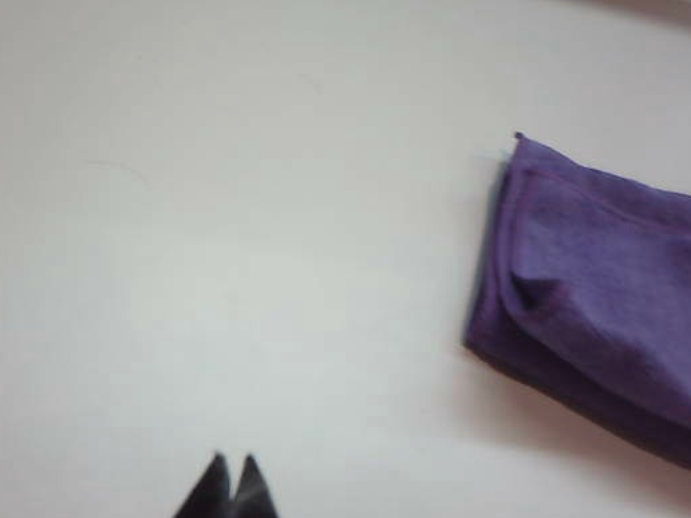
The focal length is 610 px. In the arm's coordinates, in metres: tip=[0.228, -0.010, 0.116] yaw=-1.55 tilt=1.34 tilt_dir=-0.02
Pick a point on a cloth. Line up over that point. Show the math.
Cloth: pixel (603, 295)
Spot straight below the gripper: below the picture
Offset right in the picture ≈ 0.163 m
Offset up in the picture ≈ 0.140 m
Picture right, in the arm's axes = (cos(yaw), sin(yaw)) = (cos(-1.55), sin(-1.55)) = (0.021, -1.000)
Picture up, in the arm's axes = (-sin(yaw), cos(yaw)) = (1.000, 0.021)
Move = offset right * picture right + offset up * picture up = 0.163 * (0.021, -1.000) + 0.140 * (1.000, 0.021) = (0.143, -0.160) m
Goal = tip + move = (0.228, -0.010) + (0.143, -0.160) = (0.371, -0.170) m
Length of the move = sqrt(0.143^2 + (-0.160)^2) = 0.215 m
Lined up before moving (within 0.02 m)? 0.215 >= 0.02, so no
